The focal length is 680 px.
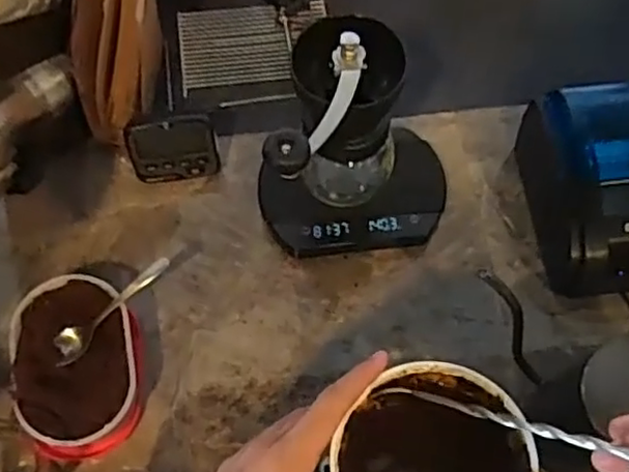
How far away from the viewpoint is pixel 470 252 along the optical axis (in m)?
0.66

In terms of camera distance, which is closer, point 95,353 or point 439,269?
point 95,353

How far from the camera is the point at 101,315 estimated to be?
1.939 feet

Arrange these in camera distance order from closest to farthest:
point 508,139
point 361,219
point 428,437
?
1. point 428,437
2. point 361,219
3. point 508,139

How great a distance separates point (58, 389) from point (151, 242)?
0.552 ft

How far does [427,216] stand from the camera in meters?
0.65

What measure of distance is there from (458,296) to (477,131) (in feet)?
0.61

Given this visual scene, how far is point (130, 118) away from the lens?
681 millimetres

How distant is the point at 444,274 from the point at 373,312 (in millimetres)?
79

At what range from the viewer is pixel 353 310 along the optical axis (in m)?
0.63

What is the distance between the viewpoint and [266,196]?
0.65 meters

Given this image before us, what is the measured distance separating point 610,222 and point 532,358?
0.14m

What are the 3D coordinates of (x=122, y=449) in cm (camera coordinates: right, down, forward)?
(-16.4, 18.5, 57.4)

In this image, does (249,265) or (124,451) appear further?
(249,265)

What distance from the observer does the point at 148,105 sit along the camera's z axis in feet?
2.25

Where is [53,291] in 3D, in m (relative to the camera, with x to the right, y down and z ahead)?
(-0.228, 0.050, 0.601)

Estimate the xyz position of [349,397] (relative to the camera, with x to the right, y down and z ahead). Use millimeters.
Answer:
(20, 91, 373)

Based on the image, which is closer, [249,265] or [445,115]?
[249,265]

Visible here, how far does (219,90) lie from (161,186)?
0.11 m

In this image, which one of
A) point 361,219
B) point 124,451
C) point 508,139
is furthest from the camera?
point 508,139

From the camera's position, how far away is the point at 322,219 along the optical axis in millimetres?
648

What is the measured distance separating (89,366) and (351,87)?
31.8 centimetres

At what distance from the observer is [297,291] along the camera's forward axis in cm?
64.3
